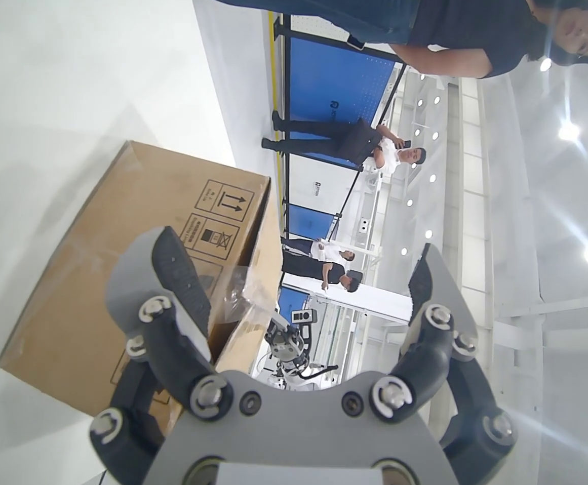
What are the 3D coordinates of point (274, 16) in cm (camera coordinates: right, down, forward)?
(-16.1, -182.1, 181.9)

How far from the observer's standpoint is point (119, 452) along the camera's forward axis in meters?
0.058

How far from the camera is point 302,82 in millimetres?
2258

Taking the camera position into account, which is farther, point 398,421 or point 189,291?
point 189,291

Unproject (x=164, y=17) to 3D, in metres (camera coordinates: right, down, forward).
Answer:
(-0.140, -0.242, 0.241)

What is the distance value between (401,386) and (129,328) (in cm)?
8.3

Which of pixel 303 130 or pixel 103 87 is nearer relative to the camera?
pixel 103 87

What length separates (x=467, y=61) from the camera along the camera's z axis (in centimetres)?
76.0

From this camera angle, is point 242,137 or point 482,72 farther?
point 242,137

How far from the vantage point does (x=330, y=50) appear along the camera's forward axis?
1.961 metres

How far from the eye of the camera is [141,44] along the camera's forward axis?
0.747ft

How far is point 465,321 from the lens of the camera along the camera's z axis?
8.0cm

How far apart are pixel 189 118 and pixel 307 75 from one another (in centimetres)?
233.7

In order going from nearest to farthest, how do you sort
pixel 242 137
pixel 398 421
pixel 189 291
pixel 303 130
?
pixel 398 421
pixel 189 291
pixel 242 137
pixel 303 130

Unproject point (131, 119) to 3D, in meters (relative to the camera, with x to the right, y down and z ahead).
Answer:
(-0.173, -0.131, 0.249)

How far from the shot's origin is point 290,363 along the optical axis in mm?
566

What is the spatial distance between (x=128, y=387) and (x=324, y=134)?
106.77 inches

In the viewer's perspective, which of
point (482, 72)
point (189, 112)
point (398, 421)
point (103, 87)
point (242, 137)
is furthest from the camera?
point (242, 137)

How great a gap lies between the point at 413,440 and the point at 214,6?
5.661ft

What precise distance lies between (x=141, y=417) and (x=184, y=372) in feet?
0.062

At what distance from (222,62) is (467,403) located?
1.798 m

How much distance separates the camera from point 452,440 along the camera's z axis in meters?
0.064

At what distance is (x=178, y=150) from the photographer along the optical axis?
1.118 feet
